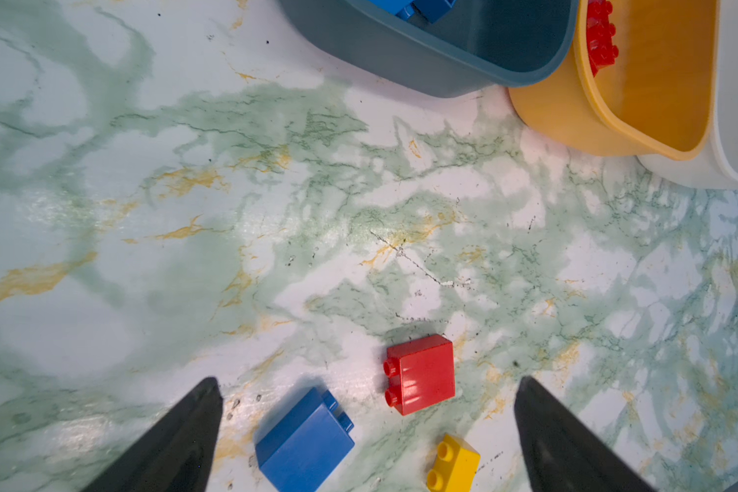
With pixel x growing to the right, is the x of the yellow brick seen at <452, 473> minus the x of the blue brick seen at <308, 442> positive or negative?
positive

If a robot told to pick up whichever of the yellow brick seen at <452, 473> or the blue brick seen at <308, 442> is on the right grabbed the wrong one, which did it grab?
the blue brick

